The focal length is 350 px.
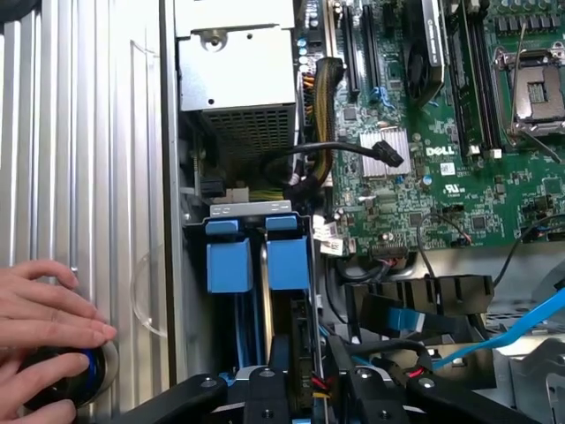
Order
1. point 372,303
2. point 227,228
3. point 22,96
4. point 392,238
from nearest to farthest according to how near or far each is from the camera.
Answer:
point 372,303 < point 227,228 < point 392,238 < point 22,96

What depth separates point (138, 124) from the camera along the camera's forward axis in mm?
368

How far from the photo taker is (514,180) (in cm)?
32.9

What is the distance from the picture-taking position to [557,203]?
32.5cm

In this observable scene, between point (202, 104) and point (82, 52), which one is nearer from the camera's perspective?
point (202, 104)

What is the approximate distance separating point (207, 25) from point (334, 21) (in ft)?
0.65

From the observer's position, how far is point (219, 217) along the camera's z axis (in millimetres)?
188

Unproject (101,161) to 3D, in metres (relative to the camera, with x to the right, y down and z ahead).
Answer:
(-0.190, -0.058, 0.365)

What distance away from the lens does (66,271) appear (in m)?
0.32

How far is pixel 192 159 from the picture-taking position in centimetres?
20.6

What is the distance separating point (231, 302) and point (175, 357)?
2.15 inches

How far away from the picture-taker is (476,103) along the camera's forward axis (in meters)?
0.30

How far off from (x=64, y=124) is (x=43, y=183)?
66 mm

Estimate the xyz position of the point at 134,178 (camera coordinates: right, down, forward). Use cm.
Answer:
(-15.4, -3.9, 36.2)

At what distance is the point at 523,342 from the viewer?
23.6 cm

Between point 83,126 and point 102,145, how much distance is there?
0.03m

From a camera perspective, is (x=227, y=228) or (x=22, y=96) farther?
(x=22, y=96)
